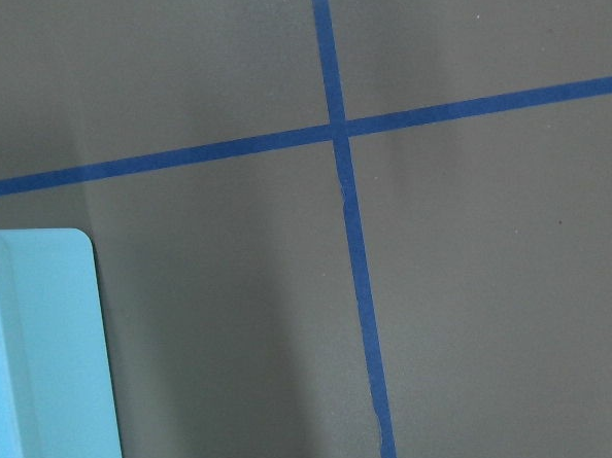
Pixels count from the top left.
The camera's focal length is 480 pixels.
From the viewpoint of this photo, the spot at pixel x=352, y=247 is 0.300 m away.
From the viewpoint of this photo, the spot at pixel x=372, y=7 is 0.287 m away.
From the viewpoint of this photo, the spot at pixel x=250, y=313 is 0.308 m away.
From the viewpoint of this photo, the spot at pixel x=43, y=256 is 0.248 m away.
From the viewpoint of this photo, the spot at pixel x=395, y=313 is 0.302 m away.
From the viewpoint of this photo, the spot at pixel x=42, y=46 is 0.301 m away.
